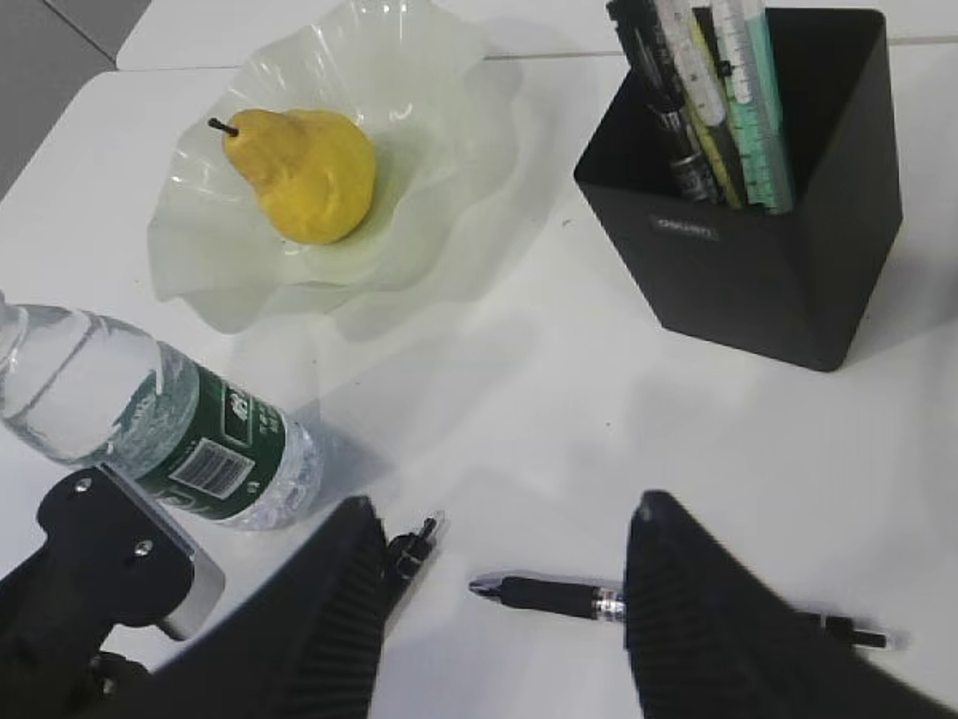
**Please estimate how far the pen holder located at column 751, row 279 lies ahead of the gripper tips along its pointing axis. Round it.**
It's 13 cm.

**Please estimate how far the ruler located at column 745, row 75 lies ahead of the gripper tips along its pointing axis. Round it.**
It's 16 cm.

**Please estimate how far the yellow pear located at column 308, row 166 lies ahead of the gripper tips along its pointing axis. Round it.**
It's 32 cm.

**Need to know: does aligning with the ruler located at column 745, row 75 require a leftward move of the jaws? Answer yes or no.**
No.

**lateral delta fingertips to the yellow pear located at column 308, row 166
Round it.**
That's 9 cm left.

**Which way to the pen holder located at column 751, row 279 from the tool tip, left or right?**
That's right.

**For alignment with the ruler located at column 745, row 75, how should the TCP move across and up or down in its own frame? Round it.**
Move the gripper 8 cm right and 5 cm up.

